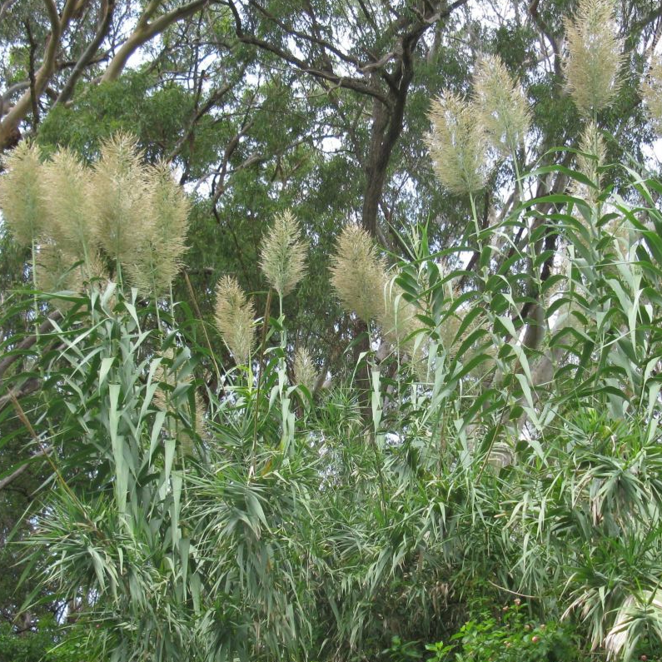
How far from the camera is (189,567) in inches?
174

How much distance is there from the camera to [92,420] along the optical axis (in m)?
4.49

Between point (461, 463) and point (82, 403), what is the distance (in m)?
1.66

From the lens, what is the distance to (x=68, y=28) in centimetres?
1438

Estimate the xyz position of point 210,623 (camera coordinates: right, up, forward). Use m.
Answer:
(-0.50, -1.20, 4.27)

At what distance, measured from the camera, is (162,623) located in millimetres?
4226

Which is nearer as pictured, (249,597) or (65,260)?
(249,597)

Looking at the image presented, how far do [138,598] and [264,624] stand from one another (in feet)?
1.97

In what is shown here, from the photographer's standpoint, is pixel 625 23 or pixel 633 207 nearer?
pixel 633 207

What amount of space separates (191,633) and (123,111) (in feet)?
27.9

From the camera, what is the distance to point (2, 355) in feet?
14.4

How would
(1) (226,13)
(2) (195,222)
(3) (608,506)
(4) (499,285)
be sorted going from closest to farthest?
(3) (608,506)
(4) (499,285)
(2) (195,222)
(1) (226,13)

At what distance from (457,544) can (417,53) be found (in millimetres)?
10137

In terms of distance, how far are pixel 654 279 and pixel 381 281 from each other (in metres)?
1.58

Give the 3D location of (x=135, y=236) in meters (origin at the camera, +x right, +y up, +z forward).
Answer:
(-0.91, 0.44, 4.90)

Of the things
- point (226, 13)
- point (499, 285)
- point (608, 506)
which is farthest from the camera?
point (226, 13)

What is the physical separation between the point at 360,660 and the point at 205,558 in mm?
912

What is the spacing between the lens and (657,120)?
5050 millimetres

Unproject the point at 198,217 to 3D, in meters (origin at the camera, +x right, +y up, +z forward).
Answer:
(-1.50, 1.28, 11.92)

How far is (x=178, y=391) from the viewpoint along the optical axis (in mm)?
4645

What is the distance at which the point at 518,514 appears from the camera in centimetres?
424

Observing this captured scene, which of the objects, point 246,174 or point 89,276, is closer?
point 89,276

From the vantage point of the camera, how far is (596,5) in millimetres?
5182
